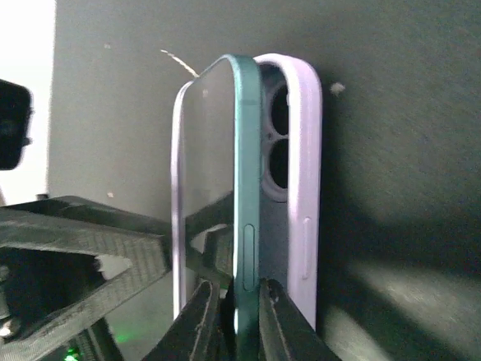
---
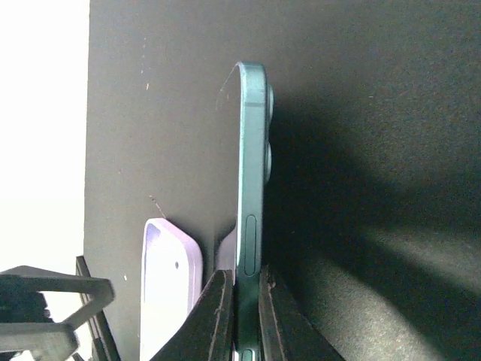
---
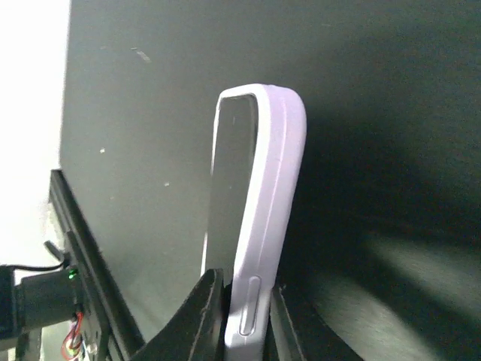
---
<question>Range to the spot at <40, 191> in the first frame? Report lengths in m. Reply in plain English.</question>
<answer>The camera sees the spot at <40, 191> in the first frame at a depth of 0.507 m.</answer>
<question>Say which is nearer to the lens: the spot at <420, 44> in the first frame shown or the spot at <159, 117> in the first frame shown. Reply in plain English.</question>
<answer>Looking at the spot at <420, 44> in the first frame shown and the spot at <159, 117> in the first frame shown, the camera sits closer to the spot at <420, 44> in the first frame shown.</answer>
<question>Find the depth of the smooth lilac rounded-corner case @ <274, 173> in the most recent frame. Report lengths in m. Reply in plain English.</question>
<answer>The distance between the lens and the smooth lilac rounded-corner case @ <274, 173> in the most recent frame is 0.070 m.</answer>
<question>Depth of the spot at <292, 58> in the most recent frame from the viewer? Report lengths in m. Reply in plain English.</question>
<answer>The z-distance from the camera to the spot at <292, 58> in the most recent frame is 0.122 m.</answer>
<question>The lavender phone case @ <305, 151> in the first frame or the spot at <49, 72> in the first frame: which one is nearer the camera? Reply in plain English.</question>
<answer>Looking at the lavender phone case @ <305, 151> in the first frame and the spot at <49, 72> in the first frame, what sits nearer the lens is the lavender phone case @ <305, 151> in the first frame.</answer>
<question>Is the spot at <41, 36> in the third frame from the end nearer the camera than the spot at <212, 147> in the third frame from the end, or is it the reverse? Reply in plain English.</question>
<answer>Of the spot at <41, 36> in the third frame from the end and the spot at <212, 147> in the third frame from the end, the camera is closer to the spot at <212, 147> in the third frame from the end.</answer>
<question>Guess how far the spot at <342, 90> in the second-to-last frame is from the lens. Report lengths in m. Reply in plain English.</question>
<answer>The distance between the lens and the spot at <342, 90> in the second-to-last frame is 0.098 m.</answer>
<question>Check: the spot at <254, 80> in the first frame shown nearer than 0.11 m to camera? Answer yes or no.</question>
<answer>Yes.</answer>
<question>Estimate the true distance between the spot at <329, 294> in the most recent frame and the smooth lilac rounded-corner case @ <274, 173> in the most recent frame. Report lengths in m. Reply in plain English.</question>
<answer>Taking depth into account, the spot at <329, 294> in the most recent frame and the smooth lilac rounded-corner case @ <274, 173> in the most recent frame are 0.064 m apart.</answer>
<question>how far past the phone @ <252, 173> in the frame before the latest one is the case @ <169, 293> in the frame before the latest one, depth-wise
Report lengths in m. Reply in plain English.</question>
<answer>Subtracting the depth of the phone @ <252, 173> in the frame before the latest one from that of the case @ <169, 293> in the frame before the latest one gives 0.130 m.</answer>
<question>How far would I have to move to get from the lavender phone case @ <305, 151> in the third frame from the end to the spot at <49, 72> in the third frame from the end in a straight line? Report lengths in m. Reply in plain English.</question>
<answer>The segment joining the lavender phone case @ <305, 151> in the third frame from the end and the spot at <49, 72> in the third frame from the end has a length of 0.443 m.</answer>
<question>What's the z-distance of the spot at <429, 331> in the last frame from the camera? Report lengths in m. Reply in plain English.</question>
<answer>The distance between the lens and the spot at <429, 331> in the last frame is 0.084 m.</answer>
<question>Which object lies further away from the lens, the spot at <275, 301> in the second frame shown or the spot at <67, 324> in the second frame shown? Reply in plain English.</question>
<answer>Of the spot at <275, 301> in the second frame shown and the spot at <67, 324> in the second frame shown, the more distant from the viewpoint is the spot at <67, 324> in the second frame shown.</answer>
